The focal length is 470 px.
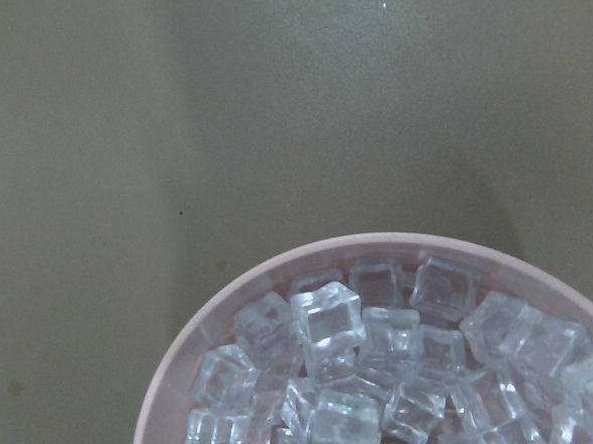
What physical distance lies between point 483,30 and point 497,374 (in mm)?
176

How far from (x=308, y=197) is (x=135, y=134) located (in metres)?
0.115

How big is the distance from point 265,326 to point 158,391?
50 mm

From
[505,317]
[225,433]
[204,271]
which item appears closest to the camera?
[505,317]

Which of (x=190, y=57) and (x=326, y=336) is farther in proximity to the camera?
(x=190, y=57)

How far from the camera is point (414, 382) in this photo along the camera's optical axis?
0.654ft

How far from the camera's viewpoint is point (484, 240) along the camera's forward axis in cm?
25.0

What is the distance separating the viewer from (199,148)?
0.920 ft

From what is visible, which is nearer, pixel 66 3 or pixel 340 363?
pixel 340 363

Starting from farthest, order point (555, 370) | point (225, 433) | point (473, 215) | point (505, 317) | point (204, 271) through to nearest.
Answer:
point (204, 271) → point (473, 215) → point (225, 433) → point (505, 317) → point (555, 370)

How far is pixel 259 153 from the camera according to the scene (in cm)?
27.3

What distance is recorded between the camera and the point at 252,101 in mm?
274

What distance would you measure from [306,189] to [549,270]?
13.6 centimetres

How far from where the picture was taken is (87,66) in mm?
294

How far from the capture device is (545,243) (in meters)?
0.244

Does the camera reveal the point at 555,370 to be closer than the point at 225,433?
Yes

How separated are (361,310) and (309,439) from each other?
0.188 feet

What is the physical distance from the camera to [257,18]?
273mm

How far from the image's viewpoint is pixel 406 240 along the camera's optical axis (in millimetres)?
168

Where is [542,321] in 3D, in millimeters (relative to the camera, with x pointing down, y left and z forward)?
(38, -94, 178)

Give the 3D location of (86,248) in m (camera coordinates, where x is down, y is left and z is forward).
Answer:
(0.017, 0.132, 0.295)

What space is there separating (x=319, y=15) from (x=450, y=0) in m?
0.071

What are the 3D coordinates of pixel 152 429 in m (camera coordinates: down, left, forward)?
(0.083, 0.058, 0.187)
